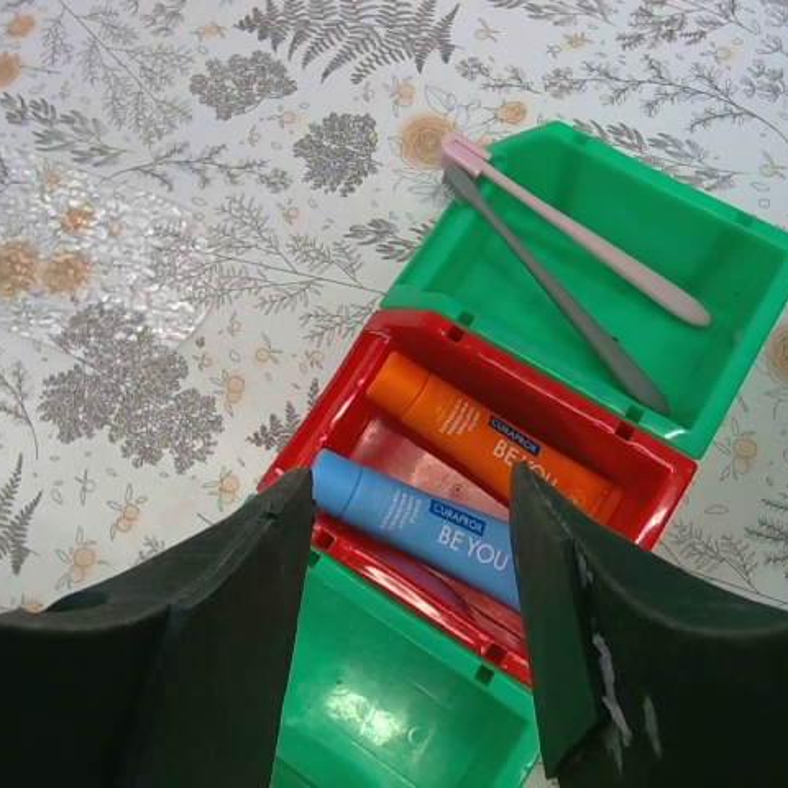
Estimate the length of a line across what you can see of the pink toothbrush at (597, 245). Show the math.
Real size ~ 18.3 cm
Edge pixels: (443, 139), (710, 322)
Size in the image = sqrt((710 - 443)**2 + (322 - 139)**2) = 324 px
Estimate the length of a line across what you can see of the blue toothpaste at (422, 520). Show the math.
Real size ~ 3.0 cm
Edge pixels: (407, 552), (435, 496)
Size in the image = sqrt((435 - 407)**2 + (552 - 496)**2) = 63 px
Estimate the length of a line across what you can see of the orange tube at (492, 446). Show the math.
Real size ~ 3.2 cm
Edge pixels: (475, 474), (508, 421)
Size in the image = sqrt((508 - 475)**2 + (474 - 421)**2) = 62 px
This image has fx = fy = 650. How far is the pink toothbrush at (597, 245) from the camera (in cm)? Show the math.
Distance from the camera = focal length * real size / size in the image = 650 * 18.3 / 324 = 36.7 cm
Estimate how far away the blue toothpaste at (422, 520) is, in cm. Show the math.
Distance from the camera = focal length * real size / size in the image = 650 * 3.0 / 63 = 31.0 cm
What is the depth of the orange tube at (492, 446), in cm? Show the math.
Distance from the camera = focal length * real size / size in the image = 650 * 3.2 / 62 = 33.5 cm
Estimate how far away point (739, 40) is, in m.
0.421
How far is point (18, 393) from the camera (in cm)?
40.0
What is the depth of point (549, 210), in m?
0.356
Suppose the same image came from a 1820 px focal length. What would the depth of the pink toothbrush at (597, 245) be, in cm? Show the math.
Distance from the camera = focal length * real size / size in the image = 1820 * 18.3 / 324 = 102.8 cm
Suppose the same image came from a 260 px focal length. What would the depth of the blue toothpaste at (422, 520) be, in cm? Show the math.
Distance from the camera = focal length * real size / size in the image = 260 * 3.0 / 63 = 12.4 cm
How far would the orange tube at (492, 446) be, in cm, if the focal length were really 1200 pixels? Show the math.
Distance from the camera = focal length * real size / size in the image = 1200 * 3.2 / 62 = 61.9 cm
